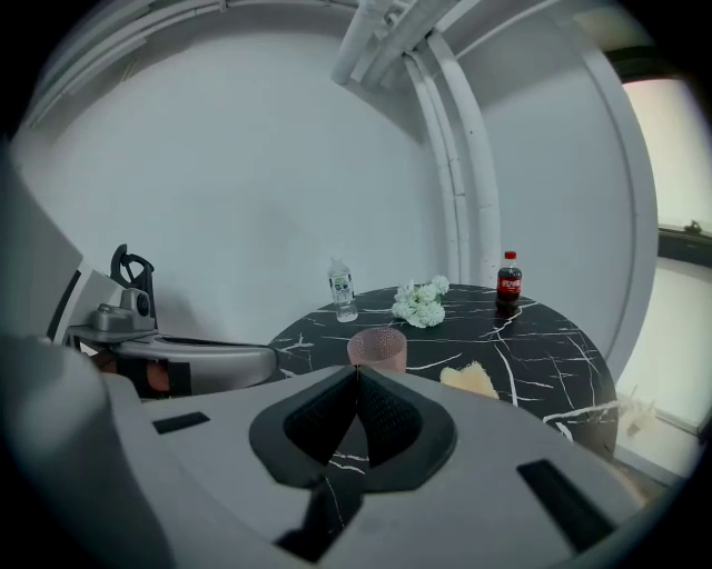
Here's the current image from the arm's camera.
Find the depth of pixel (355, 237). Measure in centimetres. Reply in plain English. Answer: Pixel (355, 237) sits 85.5 cm from the camera.
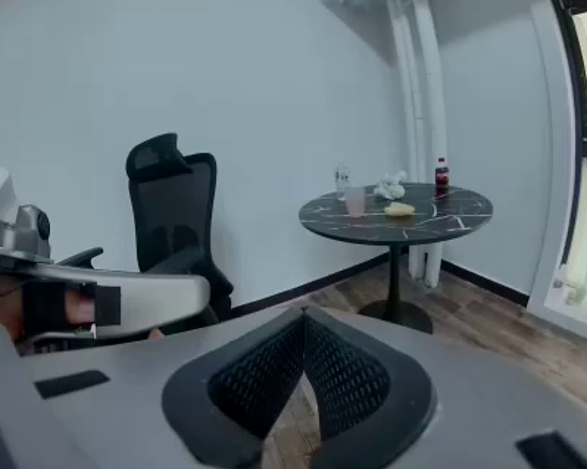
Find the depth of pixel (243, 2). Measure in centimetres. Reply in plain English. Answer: Pixel (243, 2) sits 86.0 cm from the camera.
